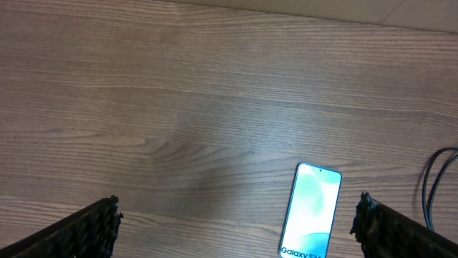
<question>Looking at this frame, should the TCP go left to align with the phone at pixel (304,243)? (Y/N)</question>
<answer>N</answer>
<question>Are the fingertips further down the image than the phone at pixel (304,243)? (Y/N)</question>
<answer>N.</answer>
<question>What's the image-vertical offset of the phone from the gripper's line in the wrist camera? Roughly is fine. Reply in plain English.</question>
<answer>You need 26 cm down.</answer>
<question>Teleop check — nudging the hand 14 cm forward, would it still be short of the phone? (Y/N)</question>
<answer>Y</answer>
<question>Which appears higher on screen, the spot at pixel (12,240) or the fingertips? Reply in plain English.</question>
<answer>In the image, the fingertips appear higher than the spot at pixel (12,240).</answer>
